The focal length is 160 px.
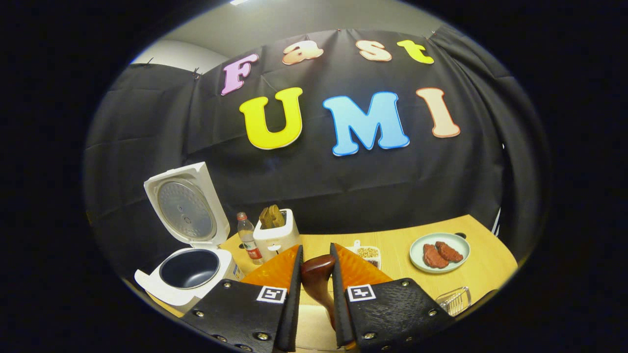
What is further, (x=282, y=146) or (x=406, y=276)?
(x=282, y=146)

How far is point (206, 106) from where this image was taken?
687 mm

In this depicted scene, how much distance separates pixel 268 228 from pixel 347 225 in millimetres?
370

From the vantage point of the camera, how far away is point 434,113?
1.677 ft

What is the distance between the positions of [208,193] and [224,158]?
1.700 feet

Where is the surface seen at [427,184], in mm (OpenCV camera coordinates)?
(480, 26, 562)

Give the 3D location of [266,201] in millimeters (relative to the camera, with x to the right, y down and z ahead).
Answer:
(-228, 118, 707)

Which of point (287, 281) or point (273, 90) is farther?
point (273, 90)

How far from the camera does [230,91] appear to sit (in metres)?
0.661

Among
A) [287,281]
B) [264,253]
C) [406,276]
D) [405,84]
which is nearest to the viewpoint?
[287,281]

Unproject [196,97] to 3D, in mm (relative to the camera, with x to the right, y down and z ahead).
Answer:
(-786, -616, 684)

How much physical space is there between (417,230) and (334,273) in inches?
21.90

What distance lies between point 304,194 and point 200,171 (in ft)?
1.538

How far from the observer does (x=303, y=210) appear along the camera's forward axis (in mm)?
687

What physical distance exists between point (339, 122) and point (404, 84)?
0.414 m

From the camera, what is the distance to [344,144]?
2.059 ft

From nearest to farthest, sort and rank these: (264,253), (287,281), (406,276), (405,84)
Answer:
(287,281) < (406,276) < (264,253) < (405,84)

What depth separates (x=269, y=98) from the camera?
0.640m

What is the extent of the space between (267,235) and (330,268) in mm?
331

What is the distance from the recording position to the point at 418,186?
0.574 m

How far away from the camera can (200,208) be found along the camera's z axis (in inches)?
11.04

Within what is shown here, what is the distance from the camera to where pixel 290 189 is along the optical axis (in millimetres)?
683
